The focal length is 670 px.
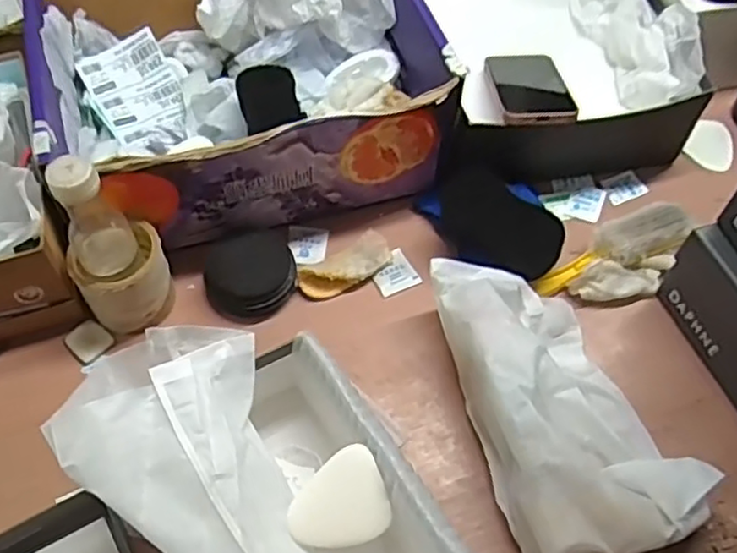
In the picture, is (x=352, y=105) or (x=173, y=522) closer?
(x=173, y=522)

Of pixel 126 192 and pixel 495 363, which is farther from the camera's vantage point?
pixel 126 192

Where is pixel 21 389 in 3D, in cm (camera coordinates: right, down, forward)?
(-34.8, 11.3, 63.4)

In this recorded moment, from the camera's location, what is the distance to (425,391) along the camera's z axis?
63.8 centimetres

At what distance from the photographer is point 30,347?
25.64 inches

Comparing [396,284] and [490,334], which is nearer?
[490,334]

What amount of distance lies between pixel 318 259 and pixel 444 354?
17.3 centimetres

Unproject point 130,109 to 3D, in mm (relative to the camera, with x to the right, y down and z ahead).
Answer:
(-279, -189, 796)

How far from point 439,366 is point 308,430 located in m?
0.141

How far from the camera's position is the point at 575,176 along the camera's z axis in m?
0.789

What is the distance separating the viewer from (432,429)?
619mm

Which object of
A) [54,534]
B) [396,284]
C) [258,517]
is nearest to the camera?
[258,517]

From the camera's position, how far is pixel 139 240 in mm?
646

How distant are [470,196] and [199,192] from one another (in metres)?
0.269

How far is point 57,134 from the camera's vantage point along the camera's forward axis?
0.656m

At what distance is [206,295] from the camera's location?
69.6 cm

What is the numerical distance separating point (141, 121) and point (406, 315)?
0.385 metres

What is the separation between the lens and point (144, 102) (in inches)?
31.63

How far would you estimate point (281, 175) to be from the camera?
2.259 ft

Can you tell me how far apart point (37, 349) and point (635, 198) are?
0.659 m

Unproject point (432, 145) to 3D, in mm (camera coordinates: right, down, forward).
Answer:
(61, -127, 725)

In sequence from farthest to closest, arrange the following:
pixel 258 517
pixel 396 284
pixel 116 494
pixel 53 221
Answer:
pixel 396 284 > pixel 53 221 > pixel 258 517 > pixel 116 494

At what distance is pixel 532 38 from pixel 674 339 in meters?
0.392
